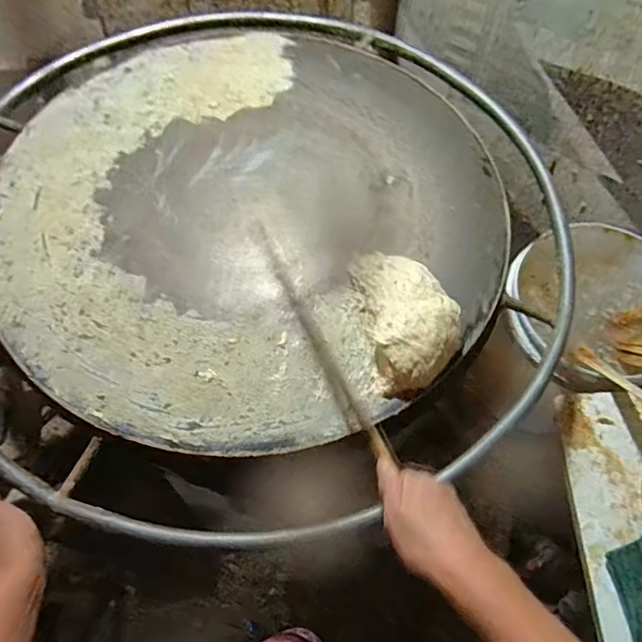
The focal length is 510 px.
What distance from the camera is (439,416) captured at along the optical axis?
3.751 feet

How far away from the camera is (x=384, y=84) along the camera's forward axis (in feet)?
2.589

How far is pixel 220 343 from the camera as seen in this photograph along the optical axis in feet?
1.881

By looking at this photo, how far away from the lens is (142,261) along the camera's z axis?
62.7 centimetres

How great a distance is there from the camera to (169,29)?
2.964 ft

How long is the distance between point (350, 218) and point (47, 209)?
1.218 feet

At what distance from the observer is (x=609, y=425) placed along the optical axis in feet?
2.256

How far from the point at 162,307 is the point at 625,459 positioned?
0.633m

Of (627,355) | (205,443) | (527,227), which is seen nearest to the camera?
(205,443)

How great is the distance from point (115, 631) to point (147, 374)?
36.91 inches

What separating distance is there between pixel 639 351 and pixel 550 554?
1.686 ft

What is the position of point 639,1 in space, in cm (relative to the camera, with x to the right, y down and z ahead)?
(44.2, -43.2, 76.8)

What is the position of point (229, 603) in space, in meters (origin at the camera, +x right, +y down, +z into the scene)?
(-0.226, 0.703, 1.179)

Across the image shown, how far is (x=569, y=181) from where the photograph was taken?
3.206ft

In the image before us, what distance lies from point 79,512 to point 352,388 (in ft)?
0.991

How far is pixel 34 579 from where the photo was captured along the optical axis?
0.430m

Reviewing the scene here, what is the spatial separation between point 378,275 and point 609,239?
21.20 inches

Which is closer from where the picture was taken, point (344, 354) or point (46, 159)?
point (344, 354)

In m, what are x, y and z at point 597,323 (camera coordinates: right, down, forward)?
(0.479, 0.010, 0.876)

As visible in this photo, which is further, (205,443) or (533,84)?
(533,84)

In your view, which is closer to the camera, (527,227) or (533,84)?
(533,84)

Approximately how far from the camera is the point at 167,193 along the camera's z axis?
682mm

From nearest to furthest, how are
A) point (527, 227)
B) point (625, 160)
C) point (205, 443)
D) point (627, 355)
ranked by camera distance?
point (205, 443) → point (627, 355) → point (625, 160) → point (527, 227)
